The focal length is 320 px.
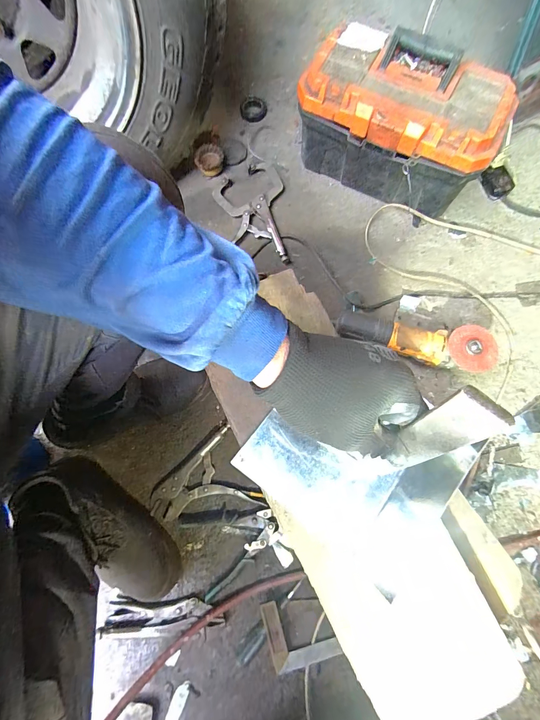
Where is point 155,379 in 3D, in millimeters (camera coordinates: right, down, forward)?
(-209, 36, 592)

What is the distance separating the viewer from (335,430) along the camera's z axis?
23.0cm

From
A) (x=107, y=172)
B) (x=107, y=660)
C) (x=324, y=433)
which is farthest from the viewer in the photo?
(x=107, y=660)

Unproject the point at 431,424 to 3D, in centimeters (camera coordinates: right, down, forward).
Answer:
(11.6, 4.7, 23.0)

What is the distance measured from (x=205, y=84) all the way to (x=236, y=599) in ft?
3.101

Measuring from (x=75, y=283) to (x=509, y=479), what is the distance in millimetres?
739

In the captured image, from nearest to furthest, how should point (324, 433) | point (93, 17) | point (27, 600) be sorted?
1. point (324, 433)
2. point (27, 600)
3. point (93, 17)

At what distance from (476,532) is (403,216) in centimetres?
67.0

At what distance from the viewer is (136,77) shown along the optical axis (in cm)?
54.7

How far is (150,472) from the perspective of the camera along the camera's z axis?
2.080 feet

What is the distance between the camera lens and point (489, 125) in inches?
22.62

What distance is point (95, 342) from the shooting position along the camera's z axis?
13.00 inches

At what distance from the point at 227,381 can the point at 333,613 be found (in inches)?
10.13

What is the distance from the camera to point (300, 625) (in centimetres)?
54.7

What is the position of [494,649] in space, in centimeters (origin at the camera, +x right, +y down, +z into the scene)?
(20.2, 26.0, 28.5)

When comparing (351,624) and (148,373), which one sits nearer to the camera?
(351,624)

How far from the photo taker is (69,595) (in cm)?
37.6

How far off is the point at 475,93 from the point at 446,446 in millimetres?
691

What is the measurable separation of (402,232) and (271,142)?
39.1 centimetres

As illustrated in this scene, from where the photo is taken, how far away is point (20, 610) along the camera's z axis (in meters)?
0.334

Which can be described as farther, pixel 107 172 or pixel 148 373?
pixel 148 373

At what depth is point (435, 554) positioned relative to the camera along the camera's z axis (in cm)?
32.5

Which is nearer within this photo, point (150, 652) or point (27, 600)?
point (27, 600)
